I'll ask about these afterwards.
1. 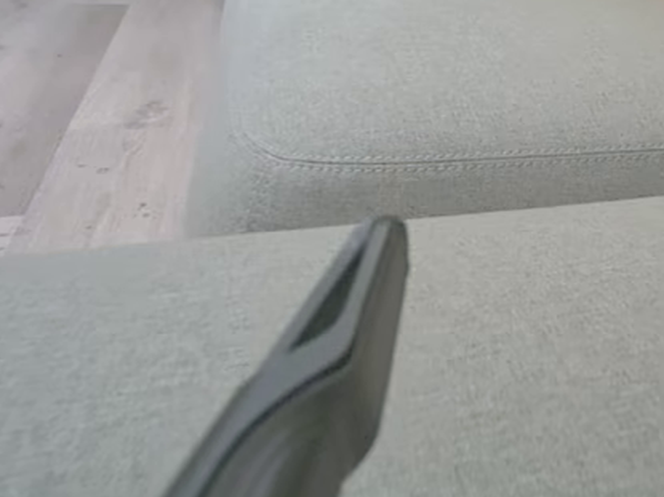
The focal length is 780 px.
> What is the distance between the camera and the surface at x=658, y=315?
It's about 25 cm away.
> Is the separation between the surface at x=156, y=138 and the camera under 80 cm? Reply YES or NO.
NO.
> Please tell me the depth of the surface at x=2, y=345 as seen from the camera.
The surface at x=2, y=345 sits about 27 cm away.
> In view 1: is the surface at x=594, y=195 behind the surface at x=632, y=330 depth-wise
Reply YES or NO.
YES.
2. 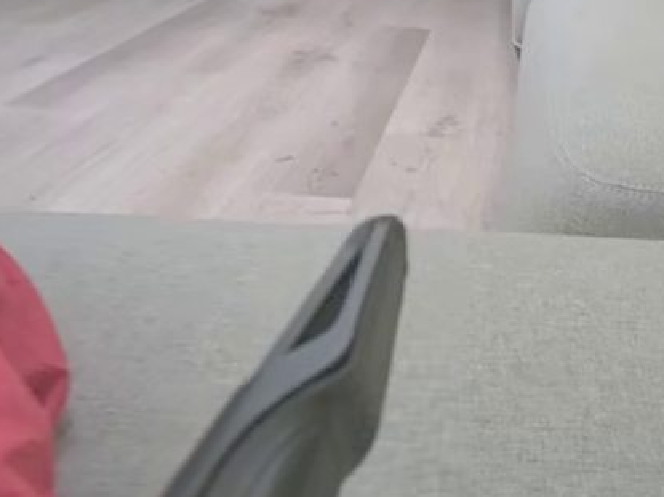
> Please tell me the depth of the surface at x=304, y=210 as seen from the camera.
It's about 128 cm away.
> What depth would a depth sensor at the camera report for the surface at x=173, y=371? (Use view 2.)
Around 32 cm.
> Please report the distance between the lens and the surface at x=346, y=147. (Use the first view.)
Maybe 51 cm.
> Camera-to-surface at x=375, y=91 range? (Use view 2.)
Depth: 180 cm.
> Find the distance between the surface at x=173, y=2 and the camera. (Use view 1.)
223 cm or so.
